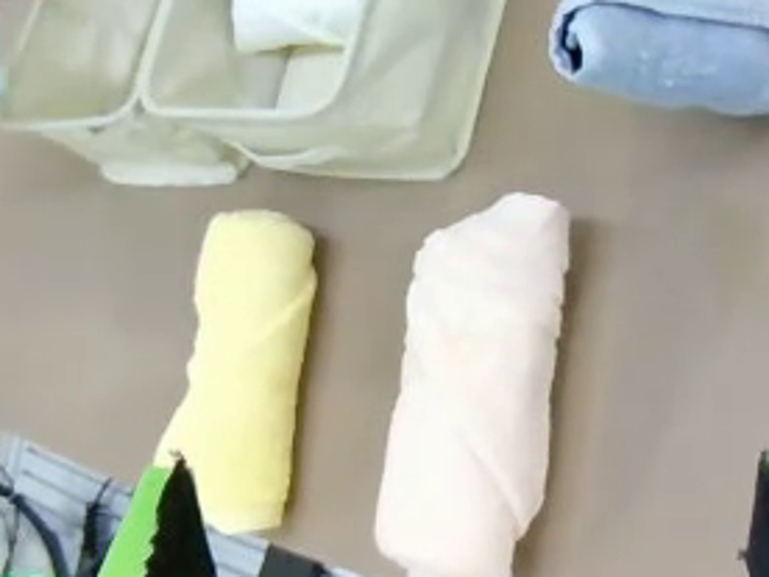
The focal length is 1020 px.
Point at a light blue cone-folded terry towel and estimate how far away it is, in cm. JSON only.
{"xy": [695, 15], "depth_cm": 50.9}
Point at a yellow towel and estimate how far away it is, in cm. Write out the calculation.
Location: (229, 427)
Edge pixels: (216, 527), (257, 212)
Apparent size = sqrt((257 - 216)^2 + (527 - 212)^2) = 318 px
Real size ≈ 23.0 cm
Depth = focal length * real size / apparent size = 1020 * 23.0 / 318 = 73.8 cm
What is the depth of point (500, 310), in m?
0.590
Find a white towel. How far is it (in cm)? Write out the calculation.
Location: (466, 469)
Edge pixels: (401, 380), (550, 402)
Apparent size = sqrt((550 - 401)^2 + (402 - 380)^2) = 151 px
Real size ≈ 9.0 cm
Depth = focal length * real size / apparent size = 1020 * 9.0 / 151 = 60.8 cm
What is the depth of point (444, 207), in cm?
71.7
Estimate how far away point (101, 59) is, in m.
0.950
